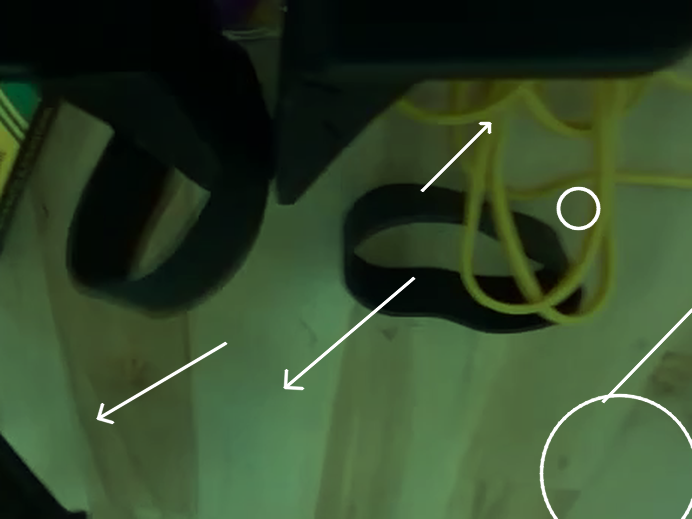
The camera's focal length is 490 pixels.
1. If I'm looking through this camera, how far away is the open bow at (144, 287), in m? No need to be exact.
0.10 m
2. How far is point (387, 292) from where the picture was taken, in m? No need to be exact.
0.13 m
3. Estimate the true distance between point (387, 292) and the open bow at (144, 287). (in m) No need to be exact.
0.06 m
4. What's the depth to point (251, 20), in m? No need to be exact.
0.09 m
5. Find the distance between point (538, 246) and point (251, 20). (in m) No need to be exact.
0.08 m
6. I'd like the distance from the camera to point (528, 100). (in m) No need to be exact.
0.10 m
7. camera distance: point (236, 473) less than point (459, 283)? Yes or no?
no
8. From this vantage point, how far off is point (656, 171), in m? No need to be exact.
0.12 m
